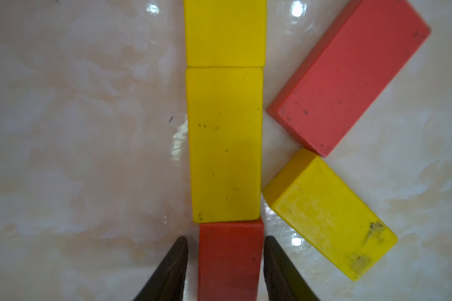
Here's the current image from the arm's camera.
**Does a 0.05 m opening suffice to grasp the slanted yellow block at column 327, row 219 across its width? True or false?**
true

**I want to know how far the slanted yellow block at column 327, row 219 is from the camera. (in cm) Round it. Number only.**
8

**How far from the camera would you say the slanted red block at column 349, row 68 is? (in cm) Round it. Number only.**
7

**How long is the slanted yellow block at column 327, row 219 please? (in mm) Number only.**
63

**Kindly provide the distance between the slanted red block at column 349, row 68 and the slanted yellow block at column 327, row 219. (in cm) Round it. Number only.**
6

